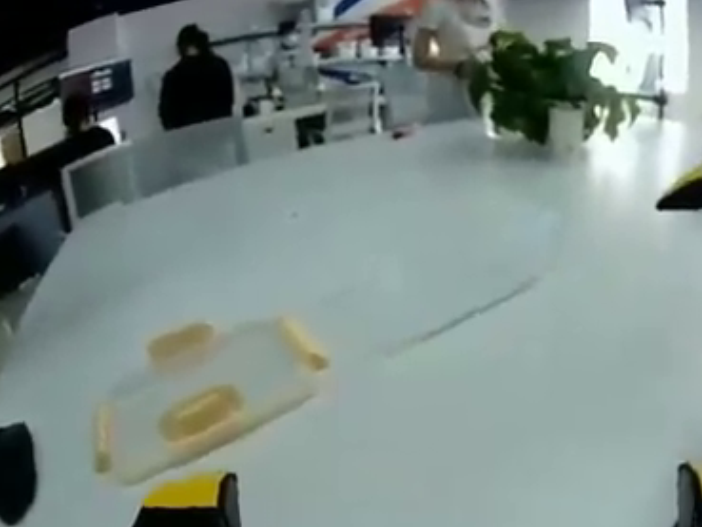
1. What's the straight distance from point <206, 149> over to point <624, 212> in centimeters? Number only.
115.1
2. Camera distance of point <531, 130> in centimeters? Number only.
76.7
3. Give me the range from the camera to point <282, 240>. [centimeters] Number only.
54.1
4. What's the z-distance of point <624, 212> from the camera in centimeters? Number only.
47.7
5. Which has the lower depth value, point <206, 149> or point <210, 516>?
point <210, 516>
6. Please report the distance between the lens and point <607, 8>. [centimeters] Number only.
388.6
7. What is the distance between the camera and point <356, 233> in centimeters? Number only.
52.2
